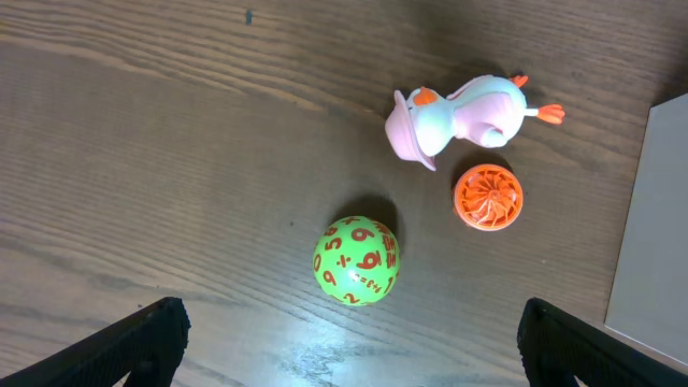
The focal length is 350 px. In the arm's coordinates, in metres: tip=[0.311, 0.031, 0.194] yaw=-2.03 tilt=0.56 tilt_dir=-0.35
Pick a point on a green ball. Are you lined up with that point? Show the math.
Green ball: pixel (357, 259)
Going straight down, the gripper lands at: (358, 264)
Offset right in the picture ≈ 0.000 m
Offset up in the picture ≈ 0.003 m
Picture right, in the arm's axes = (cos(yaw), sin(yaw)) = (cos(-2.03), sin(-2.03)) = (-0.443, -0.896)
Picture up, in the arm's axes = (-sin(yaw), cos(yaw)) = (0.896, -0.443)
Move = offset right × picture right + offset up × picture up = 0.000 × (-0.443, -0.896) + 0.003 × (0.896, -0.443) = (0.003, -0.001) m
New position = tip + move = (0.311, 0.031) + (0.003, -0.001) = (0.314, 0.030) m
Distance to move = √(0.003² + (-0.001)²) = 0.003 m
Lined up (within 0.02 m)? 0.003 < 0.02, so yes
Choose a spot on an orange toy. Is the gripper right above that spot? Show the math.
Orange toy: pixel (488, 191)
Going straight down, the gripper lands at: (358, 264)
Offset right in the picture ≈ 0.099 m
Offset up in the picture ≈ 0.053 m
Picture right, in the arm's axes = (cos(yaw), sin(yaw)) = (cos(-2.03), sin(-2.03)) = (-0.443, -0.896)
Picture up, in the arm's axes = (-sin(yaw), cos(yaw)) = (0.896, -0.443)
Move = offset right × picture right + offset up × picture up = 0.099 × (-0.443, -0.896) + 0.053 × (0.896, -0.443) = (0.004, -0.112) m
New position = tip + move = (0.311, 0.031) + (0.004, -0.112) = (0.315, -0.081) m
Distance to move = √(0.004² + (-0.112)²) = 0.112 m
Lined up (within 0.02 m)? 0.112 ≥ 0.02, so no
